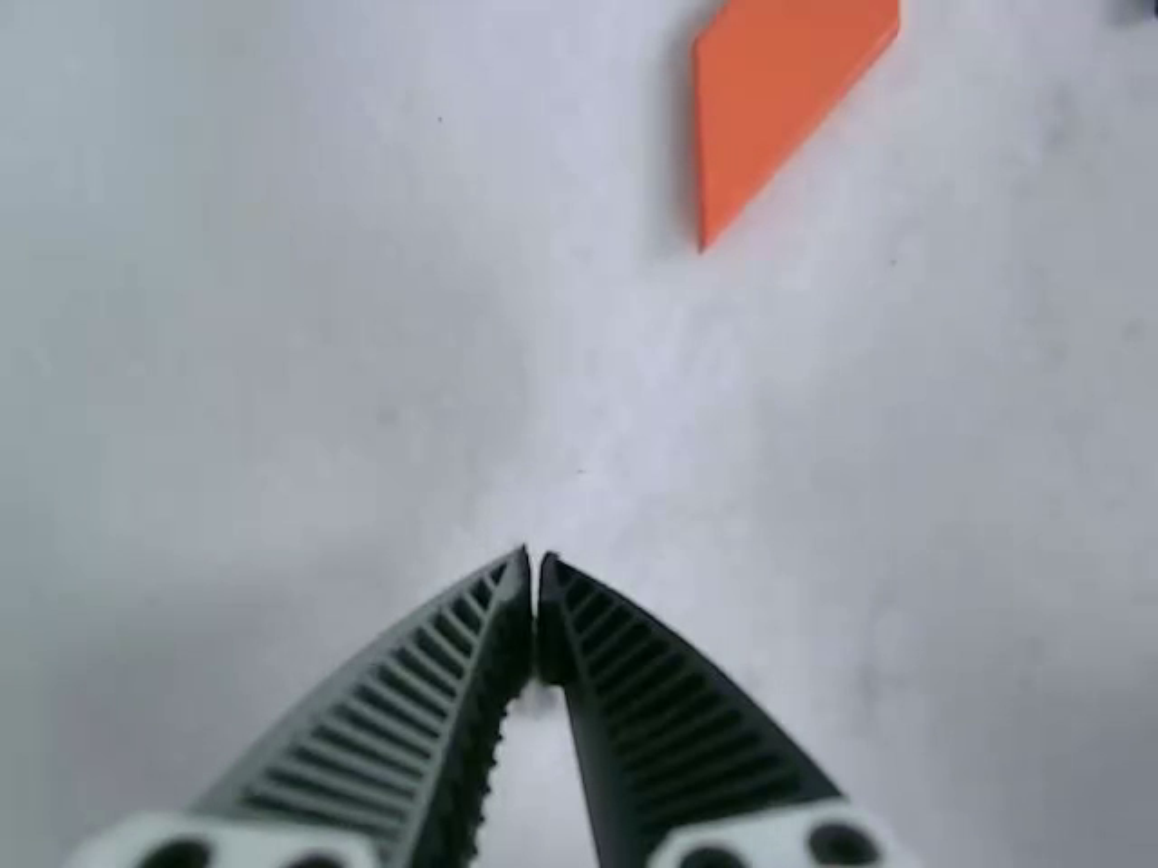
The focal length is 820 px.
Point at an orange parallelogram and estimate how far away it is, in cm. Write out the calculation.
Pixel: (787, 93)
Edges: (696, 32), (810, 133)
Size in the image = sqrt((810 - 696)^2 + (133 - 32)^2) = 152 px
Physical size ≈ 2.5 cm
Distance = focal length * physical size / size in the image = 820 * 2.5 / 152 = 13.5 cm
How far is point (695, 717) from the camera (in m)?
0.093
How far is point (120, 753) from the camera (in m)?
0.159
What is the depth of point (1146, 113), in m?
0.142
